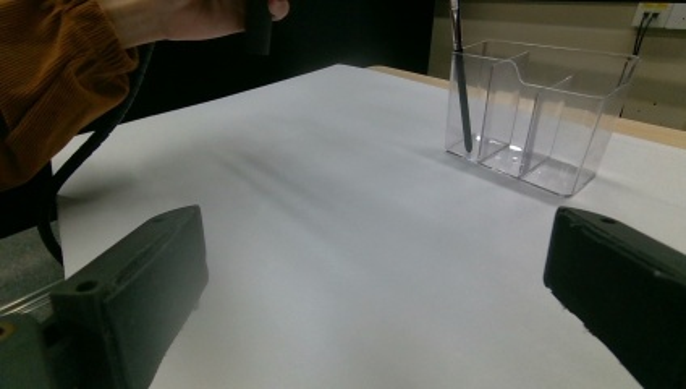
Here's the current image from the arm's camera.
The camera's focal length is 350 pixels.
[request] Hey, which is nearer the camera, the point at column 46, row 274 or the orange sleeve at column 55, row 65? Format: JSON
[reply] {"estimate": "orange sleeve at column 55, row 65"}
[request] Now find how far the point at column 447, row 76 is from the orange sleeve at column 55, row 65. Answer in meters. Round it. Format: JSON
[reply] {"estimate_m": 1.66}
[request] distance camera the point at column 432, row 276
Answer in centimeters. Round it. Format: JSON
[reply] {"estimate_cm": 23}
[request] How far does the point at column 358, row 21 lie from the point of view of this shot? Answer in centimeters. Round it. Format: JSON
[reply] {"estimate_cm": 112}
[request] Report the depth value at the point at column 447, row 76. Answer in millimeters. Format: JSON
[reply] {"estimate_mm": 1689}
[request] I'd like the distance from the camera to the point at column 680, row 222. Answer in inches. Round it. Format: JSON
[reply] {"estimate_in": 10}
